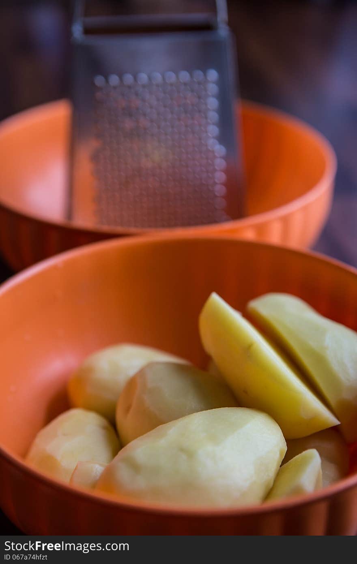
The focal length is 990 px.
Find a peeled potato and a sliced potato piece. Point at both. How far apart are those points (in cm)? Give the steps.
Peeled potato: at (201, 461), depth ≈ 45.1 cm
Sliced potato piece: at (260, 372), depth ≈ 50.1 cm
Gap across the image ≈ 4.7 cm
Depth gap = 50.1 - 45.1 = 5.0 cm
Total distance = √(gap across the image² + depth gap²) = √(4.7² + 5.0²) = 6.9 cm
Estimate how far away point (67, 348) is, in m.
0.623
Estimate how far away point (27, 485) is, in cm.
44.5
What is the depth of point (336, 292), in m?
0.596
